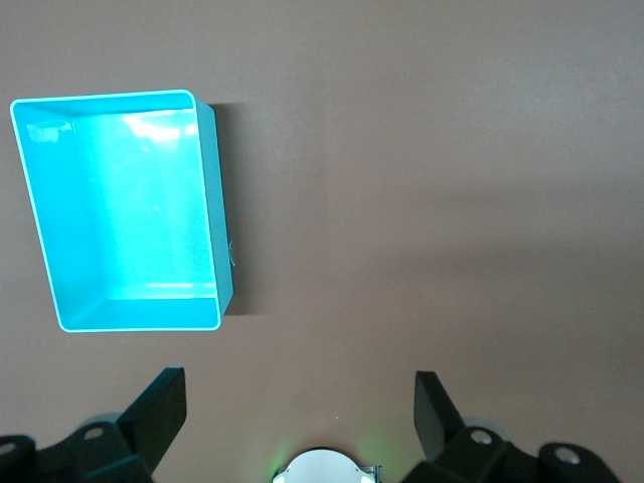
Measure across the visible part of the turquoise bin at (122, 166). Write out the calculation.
Real span ≈ 25.7 cm
Edges: (36, 223), (222, 203)
Span in pixels = sqrt((222 - 36)^2 + (223 - 203)^2) = 187 px
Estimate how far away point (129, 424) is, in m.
0.114
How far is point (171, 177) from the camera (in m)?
0.602
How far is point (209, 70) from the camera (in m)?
0.562
